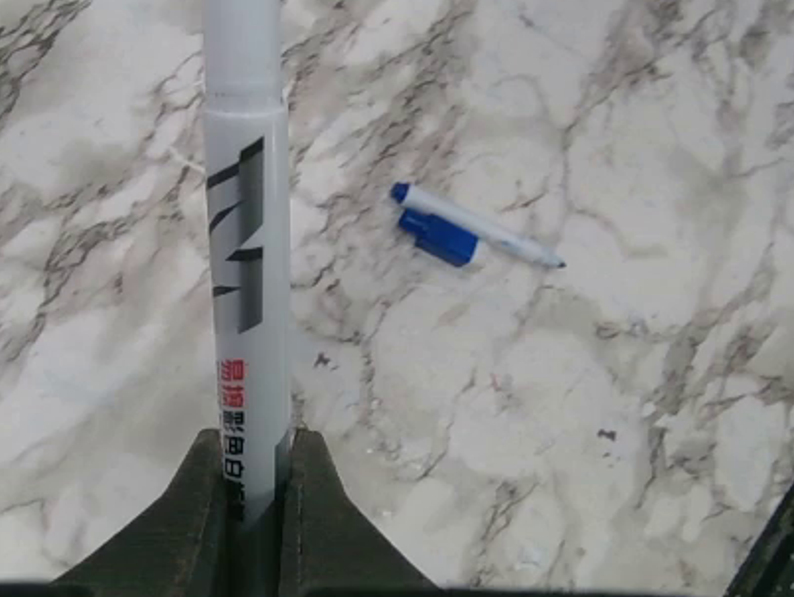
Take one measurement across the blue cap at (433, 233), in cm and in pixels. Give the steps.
Real size ~ 3.4 cm
Edge pixels: (400, 217), (472, 253)
Size in pixels = sqrt((472 - 400)**2 + (253 - 217)**2) = 80 px
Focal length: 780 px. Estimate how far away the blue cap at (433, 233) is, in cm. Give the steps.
Depth = focal length * real size / size in pixels = 780 * 3.4 / 80 = 33.1 cm
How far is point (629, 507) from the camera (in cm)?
34.3
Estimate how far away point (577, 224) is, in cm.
35.5
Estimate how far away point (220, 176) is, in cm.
9.1
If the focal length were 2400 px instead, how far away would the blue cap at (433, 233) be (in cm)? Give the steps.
Depth = focal length * real size / size in pixels = 2400 * 3.4 / 80 = 102.0 cm
